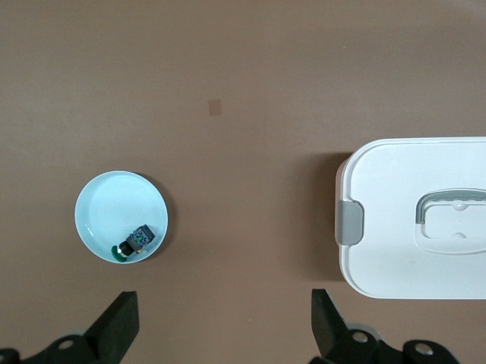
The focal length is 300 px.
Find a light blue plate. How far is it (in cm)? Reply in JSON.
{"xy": [118, 201], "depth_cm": 58.5}
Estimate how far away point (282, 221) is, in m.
0.580
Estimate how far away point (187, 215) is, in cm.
58.6
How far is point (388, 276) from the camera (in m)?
0.427
